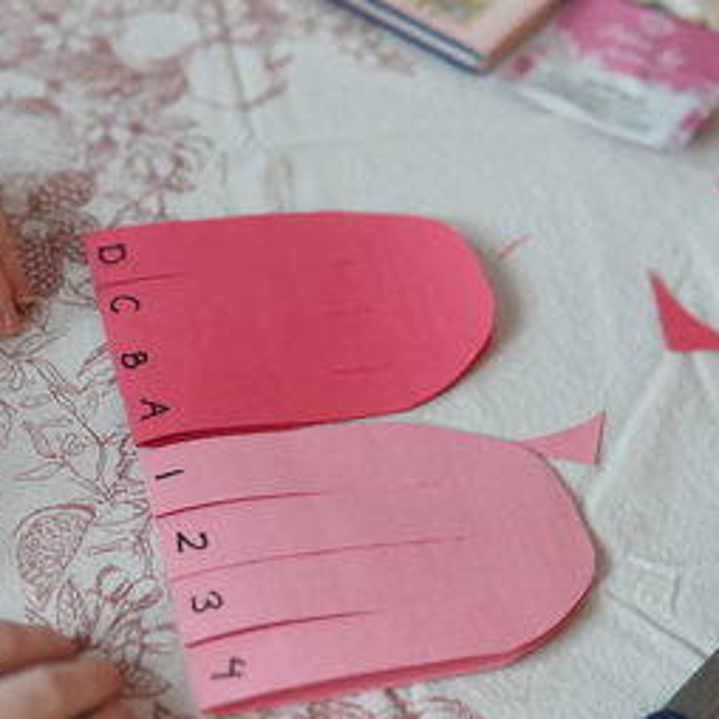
longest dimension the light pink paper shape at (360, 559)
Use inches. A rough figure will do. Answer in JSON.
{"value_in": 6}
Measure the width of the light pink paper shape at (360, 559) from the image. Use inches. A rough figure will do. Answer in JSON.
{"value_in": 3}
